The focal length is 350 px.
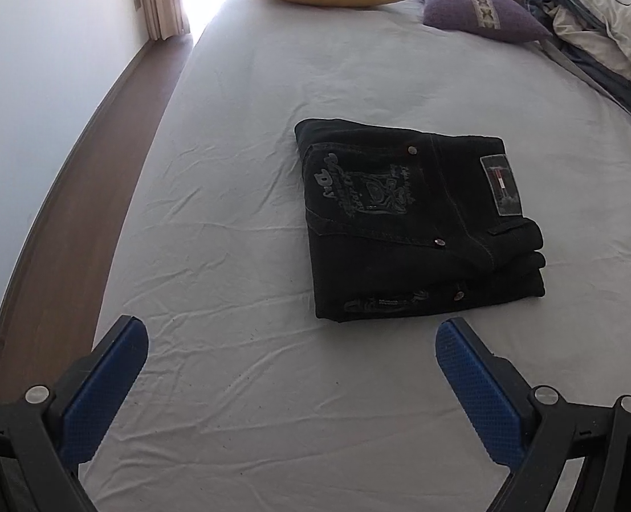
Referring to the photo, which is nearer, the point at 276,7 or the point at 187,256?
the point at 187,256

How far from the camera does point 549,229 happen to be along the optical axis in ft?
1.138

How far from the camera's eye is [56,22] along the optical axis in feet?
2.885

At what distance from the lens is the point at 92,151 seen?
133.1 cm

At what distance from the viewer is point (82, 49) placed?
45.04 inches

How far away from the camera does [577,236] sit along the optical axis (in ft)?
1.133

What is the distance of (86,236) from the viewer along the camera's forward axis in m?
1.091

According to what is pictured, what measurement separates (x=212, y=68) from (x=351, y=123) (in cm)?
27.2

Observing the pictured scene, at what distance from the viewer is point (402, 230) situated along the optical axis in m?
0.292

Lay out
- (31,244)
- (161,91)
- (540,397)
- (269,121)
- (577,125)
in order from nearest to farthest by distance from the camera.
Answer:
(540,397) < (269,121) < (577,125) < (31,244) < (161,91)

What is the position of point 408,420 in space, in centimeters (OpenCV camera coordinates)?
(6.8, 11.9, 22.4)

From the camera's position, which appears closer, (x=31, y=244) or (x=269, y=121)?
(x=269, y=121)

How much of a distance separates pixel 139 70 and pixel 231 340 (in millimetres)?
2209

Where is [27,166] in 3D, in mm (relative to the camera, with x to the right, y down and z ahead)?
(-1083, -312, 945)

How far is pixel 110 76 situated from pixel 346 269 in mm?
1939

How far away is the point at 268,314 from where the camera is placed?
26.4 cm

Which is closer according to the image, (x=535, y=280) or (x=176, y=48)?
(x=535, y=280)

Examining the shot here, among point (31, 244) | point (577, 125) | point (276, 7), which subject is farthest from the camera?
point (31, 244)

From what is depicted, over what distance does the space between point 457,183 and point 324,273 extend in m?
0.190

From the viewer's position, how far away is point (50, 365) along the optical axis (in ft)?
2.684

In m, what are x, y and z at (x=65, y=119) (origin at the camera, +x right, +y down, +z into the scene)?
(-1.095, -0.577, 1.149)

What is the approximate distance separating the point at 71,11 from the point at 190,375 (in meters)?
1.668

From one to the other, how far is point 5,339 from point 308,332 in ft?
4.017
